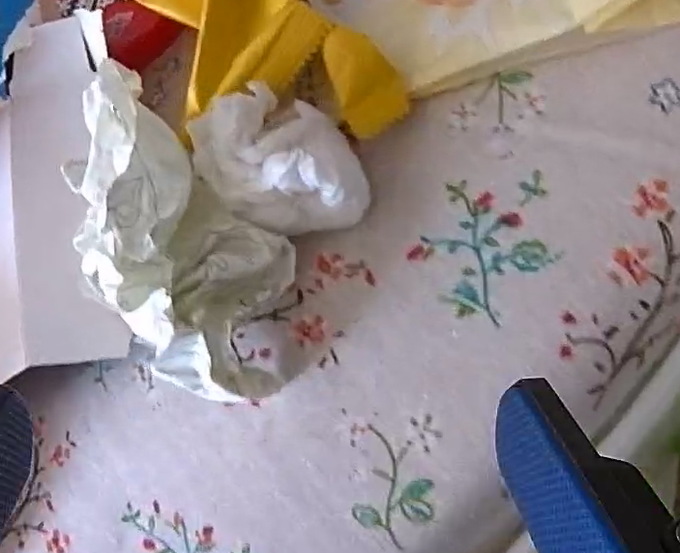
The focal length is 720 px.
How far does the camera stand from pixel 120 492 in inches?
8.71

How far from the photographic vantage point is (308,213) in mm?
202

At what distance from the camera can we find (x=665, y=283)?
17.0cm

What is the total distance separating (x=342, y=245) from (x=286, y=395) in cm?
4.7

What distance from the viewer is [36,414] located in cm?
24.7

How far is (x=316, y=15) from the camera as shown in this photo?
198 mm

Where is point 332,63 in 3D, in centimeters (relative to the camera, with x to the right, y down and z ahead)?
(-0.2, -6.1, 20.3)

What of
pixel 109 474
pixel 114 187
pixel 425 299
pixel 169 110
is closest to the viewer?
pixel 114 187

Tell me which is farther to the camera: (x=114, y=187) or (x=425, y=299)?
(x=425, y=299)

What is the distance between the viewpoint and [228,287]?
198mm

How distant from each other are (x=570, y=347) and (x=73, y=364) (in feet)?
0.555

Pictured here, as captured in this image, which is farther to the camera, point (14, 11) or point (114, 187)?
point (14, 11)

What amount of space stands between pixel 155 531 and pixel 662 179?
178 mm

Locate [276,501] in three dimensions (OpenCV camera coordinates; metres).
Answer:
(-0.017, 0.063, 0.196)

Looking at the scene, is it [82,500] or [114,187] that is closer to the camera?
[114,187]

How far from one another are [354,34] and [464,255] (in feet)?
0.228

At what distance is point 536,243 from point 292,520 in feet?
0.325

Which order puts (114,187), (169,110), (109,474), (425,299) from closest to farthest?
(114,187) < (425,299) < (109,474) < (169,110)

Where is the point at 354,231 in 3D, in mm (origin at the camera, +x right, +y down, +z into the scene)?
(4, -13, 212)

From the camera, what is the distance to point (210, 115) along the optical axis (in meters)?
0.193

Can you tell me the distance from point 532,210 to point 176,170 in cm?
9.5

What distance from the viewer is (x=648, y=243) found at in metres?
0.171

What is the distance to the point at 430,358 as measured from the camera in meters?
0.189
